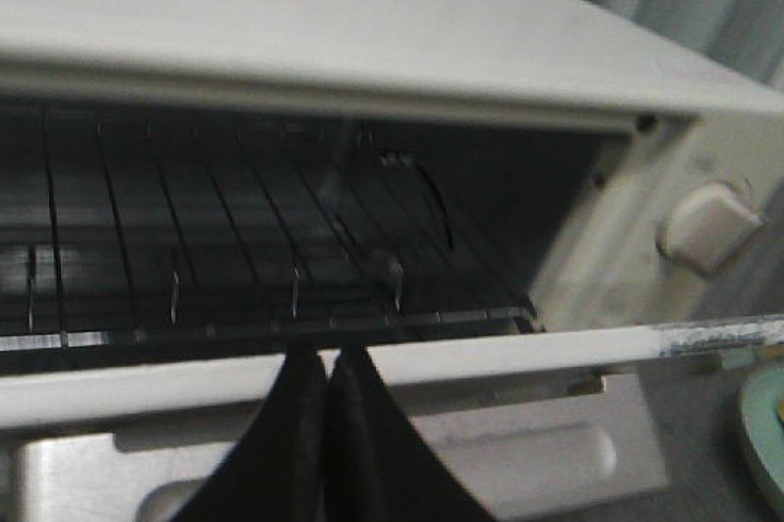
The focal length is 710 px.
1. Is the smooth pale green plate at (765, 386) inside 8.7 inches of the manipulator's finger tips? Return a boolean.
False
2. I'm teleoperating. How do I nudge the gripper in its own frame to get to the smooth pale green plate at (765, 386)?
Right 10.0 inches, down 6.8 inches, forward 9.7 inches
